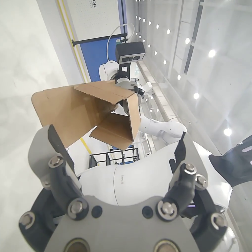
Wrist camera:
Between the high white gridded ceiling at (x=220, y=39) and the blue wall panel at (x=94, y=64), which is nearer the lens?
blue wall panel

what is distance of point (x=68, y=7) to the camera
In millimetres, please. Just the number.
2117

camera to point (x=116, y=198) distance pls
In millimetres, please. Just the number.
490

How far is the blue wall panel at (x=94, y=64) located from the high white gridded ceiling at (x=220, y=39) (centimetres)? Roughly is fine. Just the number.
408

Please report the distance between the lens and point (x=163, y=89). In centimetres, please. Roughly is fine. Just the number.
659

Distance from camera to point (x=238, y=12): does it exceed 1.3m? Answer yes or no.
Yes

